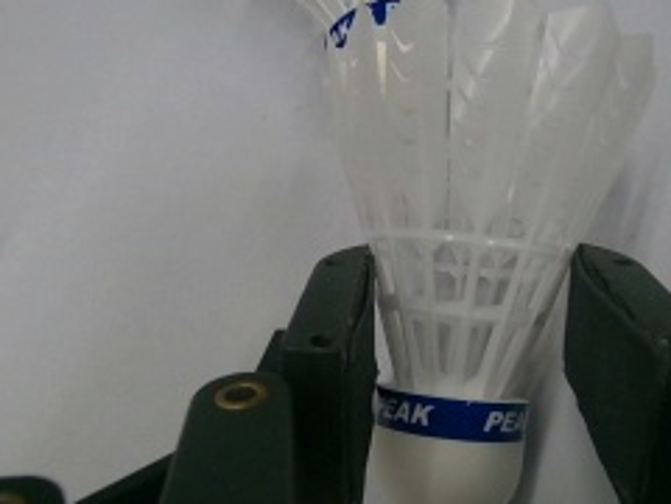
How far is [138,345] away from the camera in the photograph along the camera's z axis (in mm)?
148

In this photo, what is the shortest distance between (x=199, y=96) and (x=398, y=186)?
0.10 meters

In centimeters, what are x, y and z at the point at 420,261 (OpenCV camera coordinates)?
(1.3, 0.1, 8.7)

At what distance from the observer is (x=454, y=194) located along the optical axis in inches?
3.34

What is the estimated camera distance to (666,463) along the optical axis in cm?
6.5

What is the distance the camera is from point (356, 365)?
0.247ft

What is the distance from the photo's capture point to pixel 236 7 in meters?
0.18

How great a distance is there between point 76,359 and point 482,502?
10.6cm

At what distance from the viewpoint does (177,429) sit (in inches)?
5.39

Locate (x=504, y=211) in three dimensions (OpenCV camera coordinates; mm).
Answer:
(24, -6, 84)

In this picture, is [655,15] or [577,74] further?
[655,15]

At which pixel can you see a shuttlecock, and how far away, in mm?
(476,205), 84 mm

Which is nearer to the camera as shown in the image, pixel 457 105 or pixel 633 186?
pixel 457 105

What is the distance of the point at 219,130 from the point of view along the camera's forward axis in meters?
0.17

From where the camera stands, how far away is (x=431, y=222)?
86mm

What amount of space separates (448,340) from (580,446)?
4.7cm

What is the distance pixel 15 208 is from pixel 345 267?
123 millimetres

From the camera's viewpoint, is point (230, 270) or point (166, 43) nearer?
point (230, 270)
